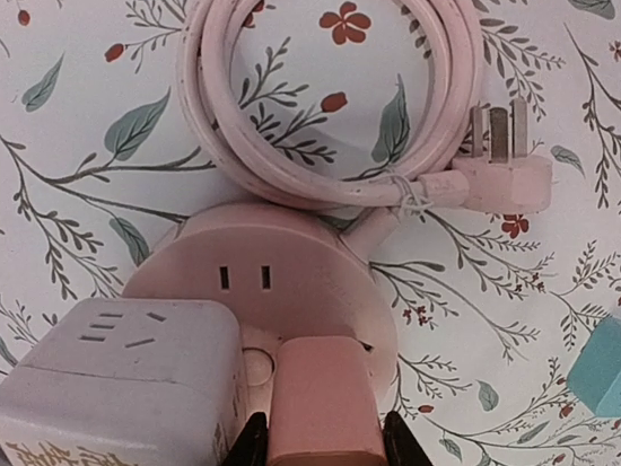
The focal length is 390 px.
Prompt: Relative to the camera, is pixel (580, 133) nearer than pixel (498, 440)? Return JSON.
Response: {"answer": true}

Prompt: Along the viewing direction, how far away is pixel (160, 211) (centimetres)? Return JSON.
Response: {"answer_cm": 13.6}

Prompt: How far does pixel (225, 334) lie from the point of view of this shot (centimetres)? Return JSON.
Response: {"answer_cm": 10.2}

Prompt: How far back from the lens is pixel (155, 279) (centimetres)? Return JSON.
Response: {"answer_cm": 11.3}

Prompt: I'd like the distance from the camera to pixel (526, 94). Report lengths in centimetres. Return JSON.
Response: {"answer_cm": 13.2}

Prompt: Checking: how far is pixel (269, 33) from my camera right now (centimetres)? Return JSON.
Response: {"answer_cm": 12.1}

